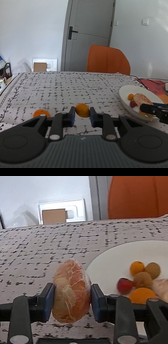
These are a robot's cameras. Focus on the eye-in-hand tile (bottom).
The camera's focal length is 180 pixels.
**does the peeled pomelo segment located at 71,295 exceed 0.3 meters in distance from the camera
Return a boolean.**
False

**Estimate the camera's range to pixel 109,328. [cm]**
Roughly 22 centimeters.

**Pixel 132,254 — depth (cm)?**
Roughly 31 centimeters.

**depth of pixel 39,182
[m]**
Roughly 1.65 meters.

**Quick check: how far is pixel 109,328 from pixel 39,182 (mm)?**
Roughly 1732 millimeters.

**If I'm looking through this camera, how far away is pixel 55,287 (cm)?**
Roughly 14 centimeters.

